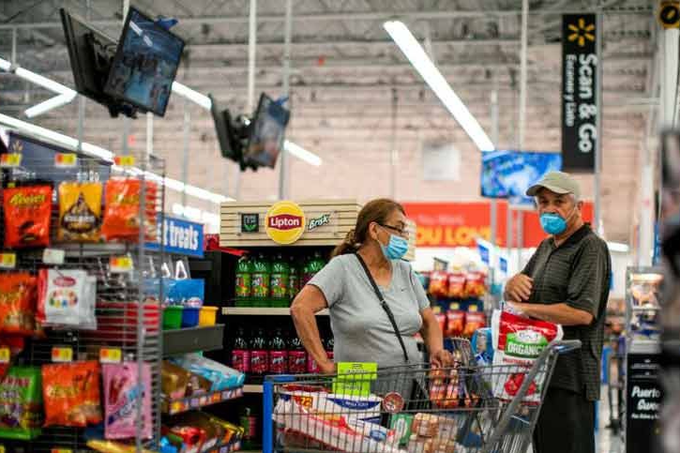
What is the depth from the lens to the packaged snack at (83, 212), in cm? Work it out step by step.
Edge pixels: (80, 182), (80, 242)
Actual span across the line of sight ~ 21.7 cm
Span in the image = 242 - 182 = 60 px
Focal length ~ 900 px
Distance from the camera = focal length * actual span / span in the image = 900 * 21.7 / 60 = 325.5 cm
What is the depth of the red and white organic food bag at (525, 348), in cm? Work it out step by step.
Edge pixels: (505, 306), (505, 399)
Actual span across the line of sight ~ 37.9 cm
Span in the image = 399 - 306 = 93 px
Distance from the camera = focal length * actual span / span in the image = 900 * 37.9 / 93 = 366.8 cm
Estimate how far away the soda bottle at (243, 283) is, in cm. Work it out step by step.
Edge pixels: (243, 254), (242, 306)
Actual span across the line of sight ~ 29.6 cm
Span in the image = sqrt((243 - 242)**2 + (306 - 254)**2) = 52 px
Distance from the camera = focal length * actual span / span in the image = 900 * 29.6 / 52 = 512.3 cm
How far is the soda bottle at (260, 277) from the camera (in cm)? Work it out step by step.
Edge pixels: (260, 255), (260, 306)
Actual span across the line of sight ~ 29.1 cm
Span in the image = 306 - 255 = 51 px
Distance from the camera = focal length * actual span / span in the image = 900 * 29.1 / 51 = 513.5 cm
